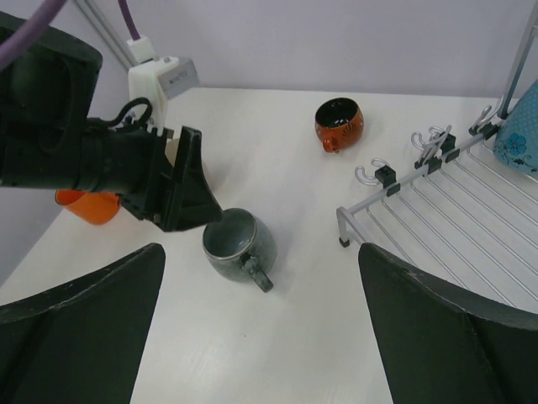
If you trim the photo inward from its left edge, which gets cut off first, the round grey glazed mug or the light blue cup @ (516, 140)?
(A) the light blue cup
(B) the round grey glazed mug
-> B
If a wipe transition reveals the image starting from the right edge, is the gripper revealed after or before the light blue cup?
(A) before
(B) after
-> B
